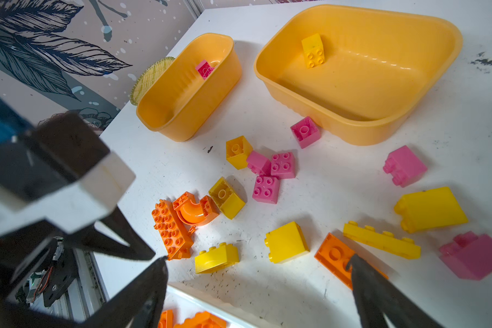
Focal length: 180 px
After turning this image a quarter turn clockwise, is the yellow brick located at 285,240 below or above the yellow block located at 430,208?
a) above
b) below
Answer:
a) above
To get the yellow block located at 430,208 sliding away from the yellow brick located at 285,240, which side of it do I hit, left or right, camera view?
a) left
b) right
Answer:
a) left
